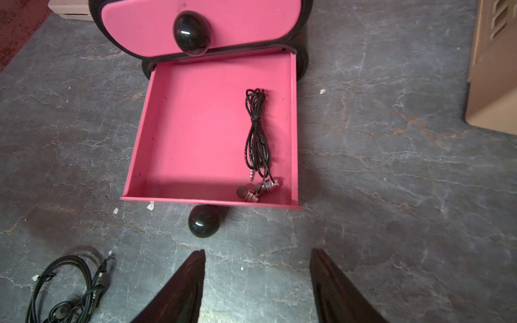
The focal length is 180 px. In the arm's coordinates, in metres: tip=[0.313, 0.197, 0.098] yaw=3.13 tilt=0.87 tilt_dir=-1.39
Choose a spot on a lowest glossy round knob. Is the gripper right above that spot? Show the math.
Lowest glossy round knob: at (191, 29)
Going straight down, the gripper lands at: (275, 251)
Error right in the image: about -0.050 m
Error up in the image: about 0.153 m
Image right, in the arm's axes = (cos(yaw), sin(yaw)) = (cos(3.13), sin(3.13)) = (-1.000, 0.012)
Image up, in the arm's axes = (-sin(yaw), cos(yaw)) = (-0.012, -1.000)
Move = error right * image right + error up * image up = -0.050 * (-1.000, 0.012) + 0.153 * (-0.012, -1.000) = (0.048, -0.154) m
Goal = tip + move = (0.313, 0.197) + (0.048, -0.154) = (0.361, 0.043) m
Length of the move = sqrt(0.048^2 + (-0.154)^2) = 0.161 m
Lined up (within 0.02 m)? 0.161 >= 0.02, so no
